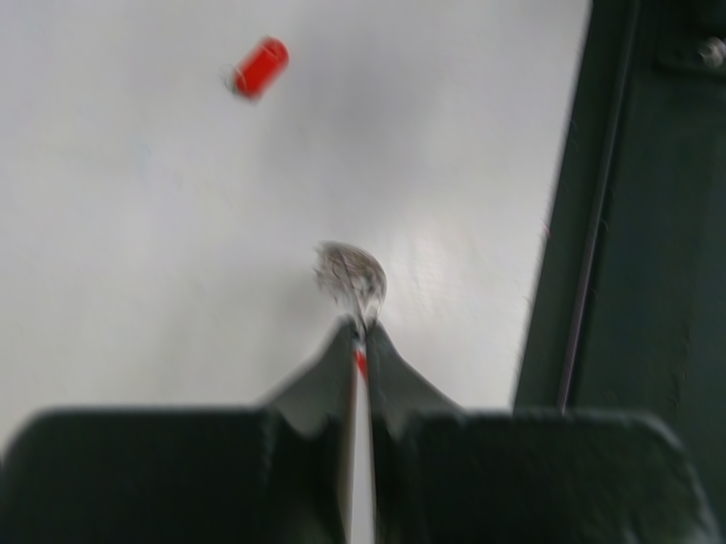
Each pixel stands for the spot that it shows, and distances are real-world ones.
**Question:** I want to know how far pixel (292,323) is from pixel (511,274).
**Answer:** roughly 6.1 inches

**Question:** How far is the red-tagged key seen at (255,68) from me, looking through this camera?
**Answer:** roughly 13.0 inches

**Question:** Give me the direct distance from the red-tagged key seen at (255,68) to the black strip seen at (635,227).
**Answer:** roughly 11.6 inches

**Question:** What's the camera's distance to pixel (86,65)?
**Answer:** roughly 13.7 inches

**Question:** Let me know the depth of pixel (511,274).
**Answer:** roughly 12.0 inches

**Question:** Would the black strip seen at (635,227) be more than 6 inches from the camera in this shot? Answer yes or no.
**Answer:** yes

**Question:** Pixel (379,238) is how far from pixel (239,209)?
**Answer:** roughly 4.1 inches

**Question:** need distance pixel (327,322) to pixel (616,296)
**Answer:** roughly 7.7 inches

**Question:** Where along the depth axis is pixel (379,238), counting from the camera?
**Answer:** roughly 12.3 inches

